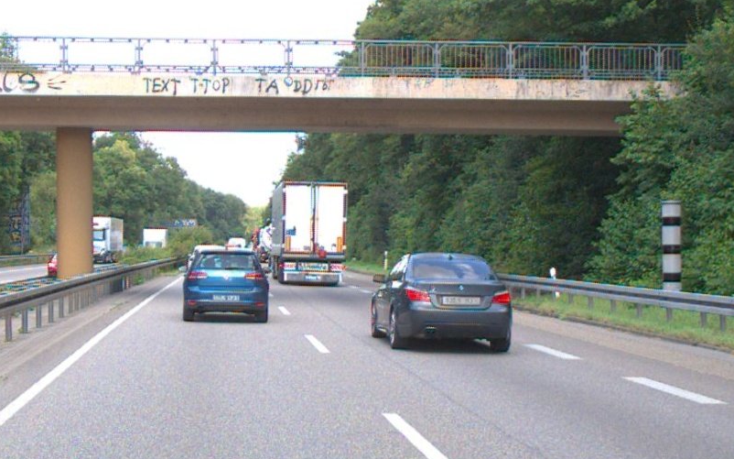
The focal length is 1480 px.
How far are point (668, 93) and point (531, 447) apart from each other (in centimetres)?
3218

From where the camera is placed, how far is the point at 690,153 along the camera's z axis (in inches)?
1484

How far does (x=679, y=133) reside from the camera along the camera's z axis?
129 feet

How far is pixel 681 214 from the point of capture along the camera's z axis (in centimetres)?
3693

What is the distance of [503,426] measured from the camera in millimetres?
13185

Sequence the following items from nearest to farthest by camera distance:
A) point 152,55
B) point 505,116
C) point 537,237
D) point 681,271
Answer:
point 681,271 → point 152,55 → point 505,116 → point 537,237

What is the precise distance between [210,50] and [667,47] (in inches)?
511

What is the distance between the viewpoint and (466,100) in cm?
4282

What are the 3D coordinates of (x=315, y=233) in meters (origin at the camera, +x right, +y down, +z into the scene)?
(-2.03, 0.13, 58.11)

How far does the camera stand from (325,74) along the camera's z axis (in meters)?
41.9

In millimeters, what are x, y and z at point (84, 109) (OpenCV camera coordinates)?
(-8170, -3314, 42295)

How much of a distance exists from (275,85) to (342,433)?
97.3 ft

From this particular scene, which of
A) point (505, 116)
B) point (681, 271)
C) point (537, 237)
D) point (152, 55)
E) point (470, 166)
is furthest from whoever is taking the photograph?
point (470, 166)

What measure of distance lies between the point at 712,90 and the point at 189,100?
14.2m

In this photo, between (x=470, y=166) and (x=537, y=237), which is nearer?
(x=537, y=237)

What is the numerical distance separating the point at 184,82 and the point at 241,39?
199 cm

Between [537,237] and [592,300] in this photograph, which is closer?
[592,300]

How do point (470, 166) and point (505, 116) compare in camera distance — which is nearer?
point (505, 116)

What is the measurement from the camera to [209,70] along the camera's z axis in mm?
41350

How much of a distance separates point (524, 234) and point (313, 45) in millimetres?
16231

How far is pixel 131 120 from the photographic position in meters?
42.6

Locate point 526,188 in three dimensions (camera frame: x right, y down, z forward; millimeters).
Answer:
(5759, -1421, 54397)

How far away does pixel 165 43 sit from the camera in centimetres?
4092
